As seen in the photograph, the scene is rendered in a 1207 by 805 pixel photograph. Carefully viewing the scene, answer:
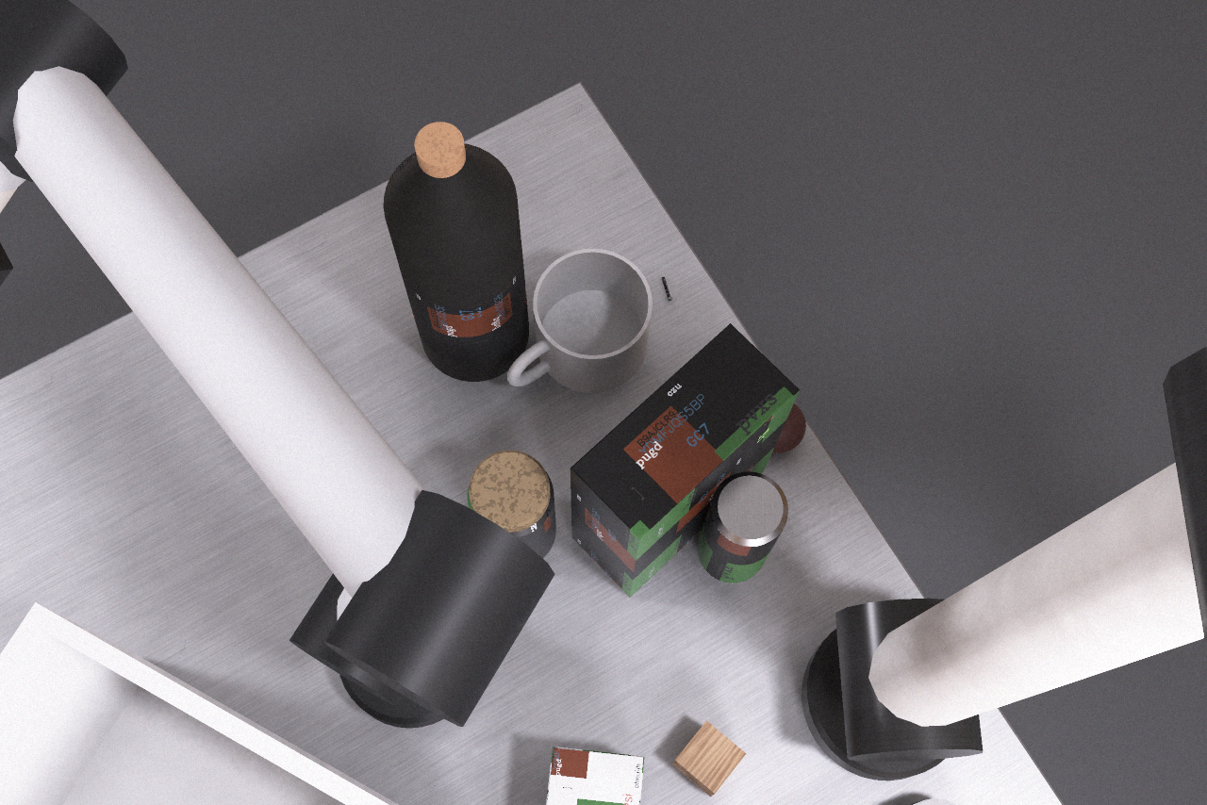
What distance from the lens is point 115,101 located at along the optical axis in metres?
2.157

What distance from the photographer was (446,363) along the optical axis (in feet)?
3.699

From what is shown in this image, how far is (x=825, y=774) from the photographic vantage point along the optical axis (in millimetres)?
1063

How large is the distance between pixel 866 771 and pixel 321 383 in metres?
0.526

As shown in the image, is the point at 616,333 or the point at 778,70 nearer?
the point at 616,333

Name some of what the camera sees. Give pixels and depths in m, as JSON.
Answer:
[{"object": "bottle", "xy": [459, 254], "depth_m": 0.931}, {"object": "can", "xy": [741, 526], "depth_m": 0.984}]

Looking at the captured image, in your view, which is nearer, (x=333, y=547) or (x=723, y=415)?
(x=333, y=547)

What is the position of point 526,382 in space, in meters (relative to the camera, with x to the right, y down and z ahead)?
(-0.060, -0.016, 1.128)

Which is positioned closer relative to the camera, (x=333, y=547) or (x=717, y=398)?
(x=333, y=547)

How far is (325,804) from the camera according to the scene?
41.26 inches

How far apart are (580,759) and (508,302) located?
0.326 metres

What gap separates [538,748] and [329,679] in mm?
165

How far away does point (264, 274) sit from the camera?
118.3 centimetres

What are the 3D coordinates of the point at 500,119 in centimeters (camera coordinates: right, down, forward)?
(-15.4, -42.3, 215.7)

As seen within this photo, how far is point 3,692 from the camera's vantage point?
0.864 m

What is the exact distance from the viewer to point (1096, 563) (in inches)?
24.38

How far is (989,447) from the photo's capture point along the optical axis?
200.5 cm

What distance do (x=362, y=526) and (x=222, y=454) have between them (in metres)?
0.483
